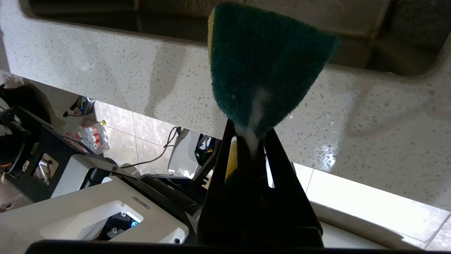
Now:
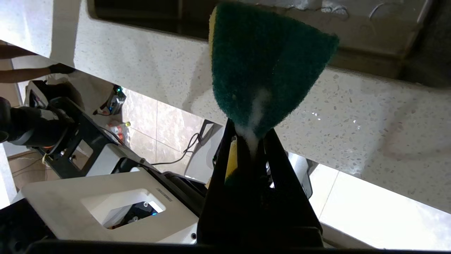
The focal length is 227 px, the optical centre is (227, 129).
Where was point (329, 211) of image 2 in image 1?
[314, 189]
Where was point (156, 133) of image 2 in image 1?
[135, 130]
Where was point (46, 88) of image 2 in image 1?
[5, 93]
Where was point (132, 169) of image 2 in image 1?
[104, 179]
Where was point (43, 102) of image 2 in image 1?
[4, 108]
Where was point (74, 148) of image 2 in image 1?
[37, 163]
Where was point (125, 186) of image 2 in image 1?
[95, 202]
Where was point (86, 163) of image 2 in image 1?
[53, 178]
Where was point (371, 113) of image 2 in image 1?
[344, 108]
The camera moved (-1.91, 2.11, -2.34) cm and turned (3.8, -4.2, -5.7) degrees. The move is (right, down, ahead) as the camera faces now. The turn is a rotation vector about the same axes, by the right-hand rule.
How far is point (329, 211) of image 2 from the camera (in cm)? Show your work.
Match in image 1: (314, 189)
Lens distortion: small
Without the rotation = (314, 189) rotated by (-3.8, 4.2, 5.7) degrees = (328, 217)
Parallax in y = 217 - 211 = 6 px, too small to triangulate
Depth: about 117.3 cm
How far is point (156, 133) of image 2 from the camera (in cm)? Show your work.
Match in image 1: (135, 130)
Lens distortion: small
Without the rotation = (135, 130) rotated by (-3.8, 4.2, 5.7) degrees = (153, 137)
Parallax in y = 137 - 133 = 4 px, too small to triangulate
Depth: about 170.0 cm
